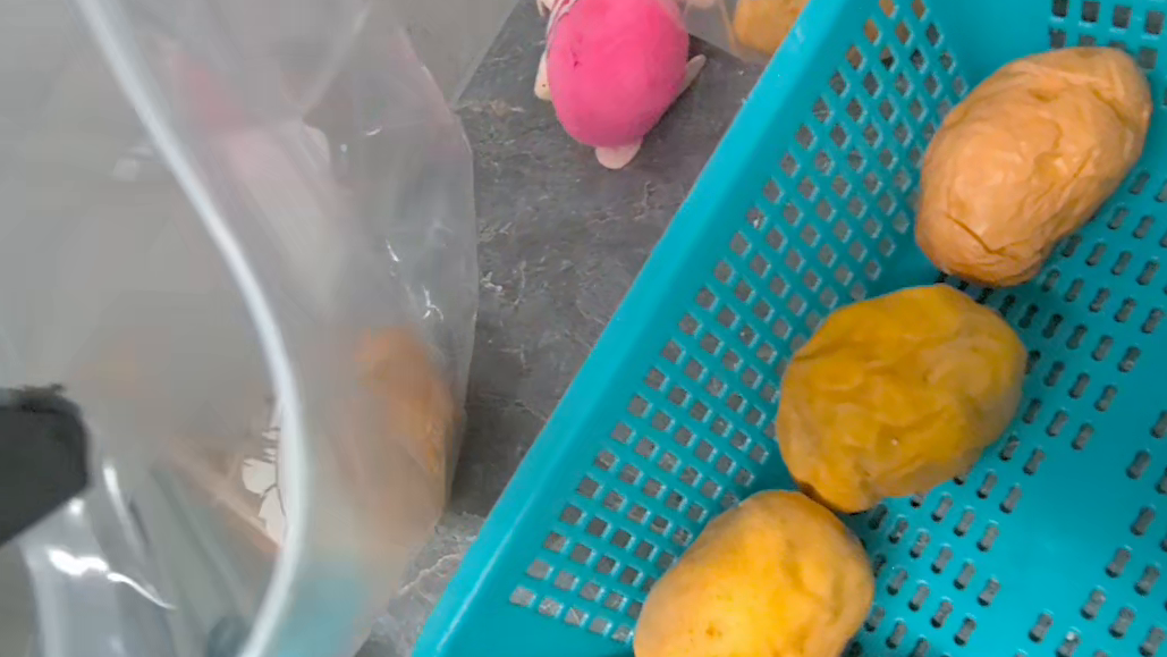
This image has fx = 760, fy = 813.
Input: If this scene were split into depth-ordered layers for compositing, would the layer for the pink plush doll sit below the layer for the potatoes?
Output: yes
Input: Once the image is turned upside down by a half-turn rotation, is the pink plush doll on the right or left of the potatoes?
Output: right
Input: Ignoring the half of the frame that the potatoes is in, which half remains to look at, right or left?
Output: left
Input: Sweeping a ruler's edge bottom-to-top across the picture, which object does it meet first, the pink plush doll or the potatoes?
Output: the potatoes
